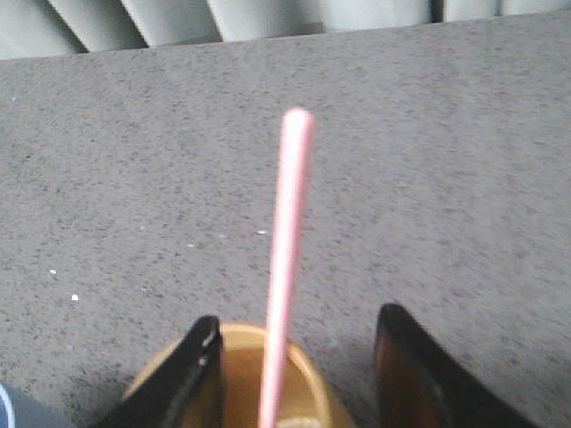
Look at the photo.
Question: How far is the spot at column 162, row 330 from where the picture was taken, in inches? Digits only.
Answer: 14.9

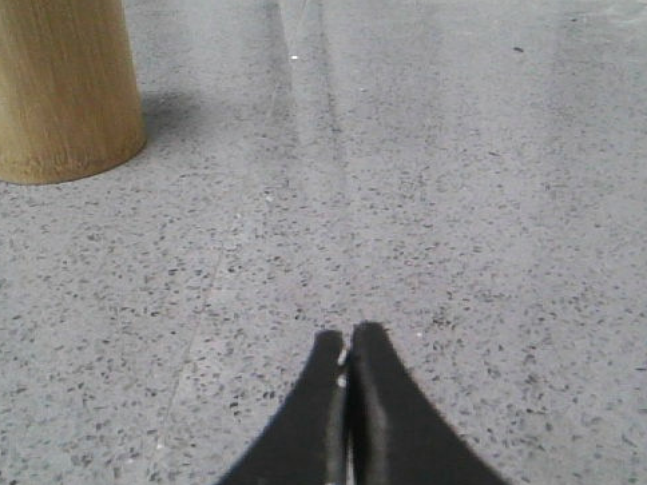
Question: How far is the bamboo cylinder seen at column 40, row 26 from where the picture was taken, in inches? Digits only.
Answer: 10.8

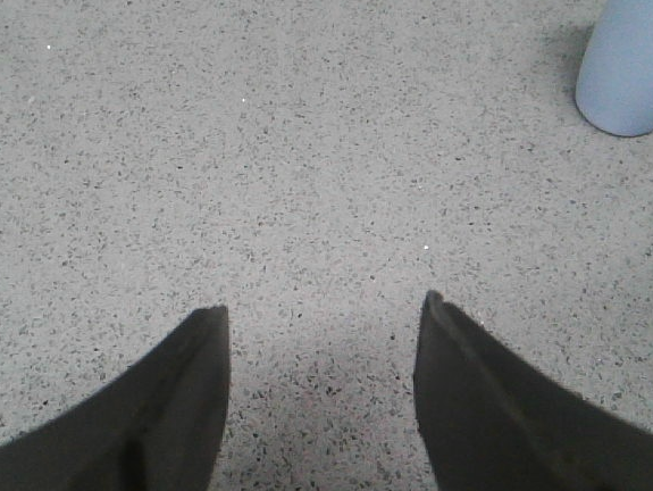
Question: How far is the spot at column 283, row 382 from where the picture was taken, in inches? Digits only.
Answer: 10.7

